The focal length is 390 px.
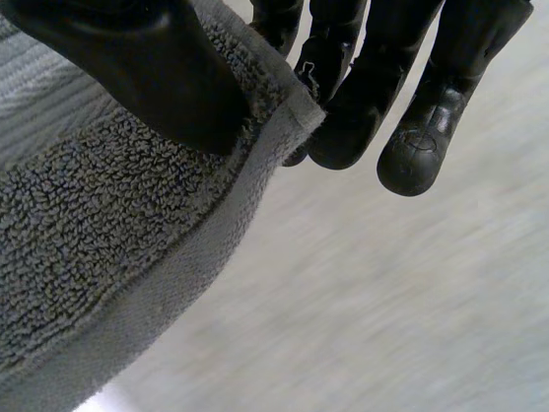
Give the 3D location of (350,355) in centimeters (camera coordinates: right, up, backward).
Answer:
(10.4, -20.5, -53.4)

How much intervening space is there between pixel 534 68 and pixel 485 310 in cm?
34.1

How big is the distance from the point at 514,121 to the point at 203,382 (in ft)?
1.836

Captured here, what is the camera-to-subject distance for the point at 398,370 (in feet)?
1.742

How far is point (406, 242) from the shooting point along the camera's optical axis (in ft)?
1.733

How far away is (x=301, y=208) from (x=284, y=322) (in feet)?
0.521

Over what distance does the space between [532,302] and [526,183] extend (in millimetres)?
163

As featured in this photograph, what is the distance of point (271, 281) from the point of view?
536 mm

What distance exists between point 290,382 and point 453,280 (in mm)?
265

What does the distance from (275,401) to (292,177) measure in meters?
0.309

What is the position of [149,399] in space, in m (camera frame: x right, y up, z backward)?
(-0.173, -0.269, -0.545)

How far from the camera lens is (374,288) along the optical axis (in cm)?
53.1

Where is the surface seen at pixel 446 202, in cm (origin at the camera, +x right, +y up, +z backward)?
(23.5, 0.5, -52.5)

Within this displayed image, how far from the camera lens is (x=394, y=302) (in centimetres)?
53.0

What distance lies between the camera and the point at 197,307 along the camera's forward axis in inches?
21.32

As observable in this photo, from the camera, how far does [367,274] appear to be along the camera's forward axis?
531mm

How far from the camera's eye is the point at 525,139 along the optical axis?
1.703ft

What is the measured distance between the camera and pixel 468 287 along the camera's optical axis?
525 millimetres
